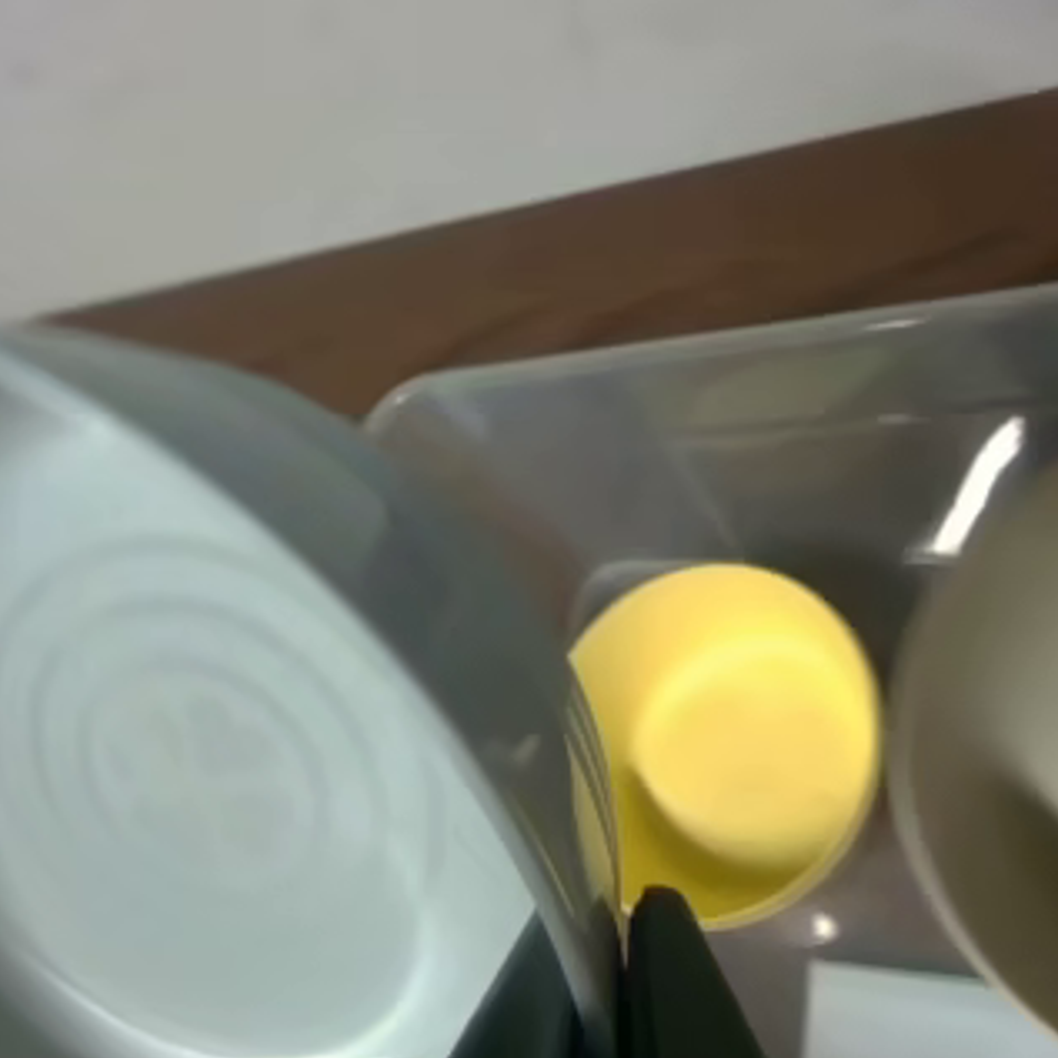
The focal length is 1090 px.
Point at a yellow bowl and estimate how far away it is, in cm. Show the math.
Position in the image: (719, 659)
Edge pixels: (701, 565), (774, 908)
Size in pixels = √((774 - 701)² + (908 - 565)²) = 351 px
Physical size ≈ 11.7 cm
Depth = focal length × physical size / size in pixels = 1090 × 11.7 / 351 = 36.3 cm
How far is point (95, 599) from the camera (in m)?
0.121
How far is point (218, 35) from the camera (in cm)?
50.2
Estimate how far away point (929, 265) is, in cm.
44.9
